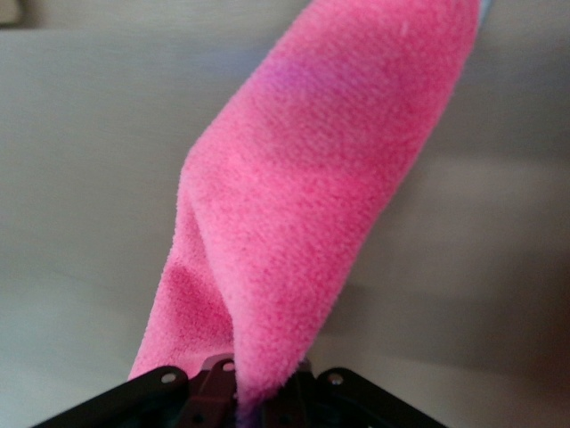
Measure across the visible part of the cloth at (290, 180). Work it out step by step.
True span ~ 7.0 cm
Edge pixels: (204, 132), (370, 226)
Apparent span = sqrt((370 - 204)**2 + (226 - 132)**2) = 191 px
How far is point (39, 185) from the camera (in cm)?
17.3
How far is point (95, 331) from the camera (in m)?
0.218
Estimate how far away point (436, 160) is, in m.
0.118
